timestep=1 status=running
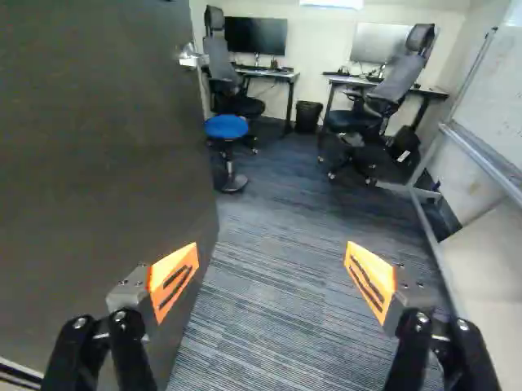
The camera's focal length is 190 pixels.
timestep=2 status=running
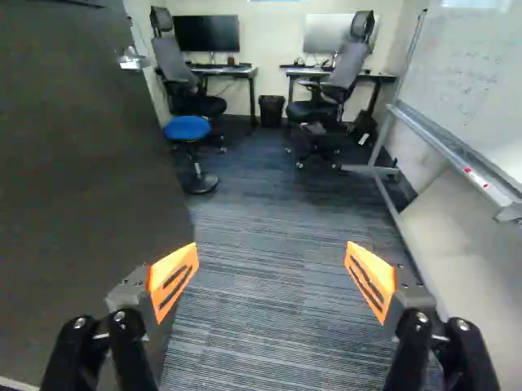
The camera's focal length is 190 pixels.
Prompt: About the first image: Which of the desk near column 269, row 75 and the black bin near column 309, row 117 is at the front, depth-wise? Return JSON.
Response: {"estimate": "desk"}

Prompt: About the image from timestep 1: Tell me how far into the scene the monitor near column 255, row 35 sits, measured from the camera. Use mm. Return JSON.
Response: {"estimate_mm": 2386}

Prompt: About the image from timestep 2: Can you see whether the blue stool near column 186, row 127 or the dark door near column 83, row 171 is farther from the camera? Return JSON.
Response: {"estimate": "blue stool"}

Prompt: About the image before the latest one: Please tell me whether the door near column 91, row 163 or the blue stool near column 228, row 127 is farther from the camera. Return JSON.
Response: {"estimate": "blue stool"}

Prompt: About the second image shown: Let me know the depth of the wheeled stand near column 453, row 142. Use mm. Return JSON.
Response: {"estimate_mm": 910}

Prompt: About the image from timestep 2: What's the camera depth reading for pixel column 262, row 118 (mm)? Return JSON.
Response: {"estimate_mm": 2900}

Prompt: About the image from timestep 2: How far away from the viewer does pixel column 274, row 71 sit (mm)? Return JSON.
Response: {"estimate_mm": 2680}

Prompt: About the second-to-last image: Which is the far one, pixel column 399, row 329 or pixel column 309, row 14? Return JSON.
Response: {"estimate": "pixel column 309, row 14"}

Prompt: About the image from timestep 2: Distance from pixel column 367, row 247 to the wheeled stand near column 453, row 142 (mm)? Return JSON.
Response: {"estimate_mm": 717}

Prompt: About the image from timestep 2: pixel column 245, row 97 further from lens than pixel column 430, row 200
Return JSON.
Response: {"estimate": true}

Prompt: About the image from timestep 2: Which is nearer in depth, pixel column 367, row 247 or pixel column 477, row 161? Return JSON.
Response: {"estimate": "pixel column 477, row 161"}

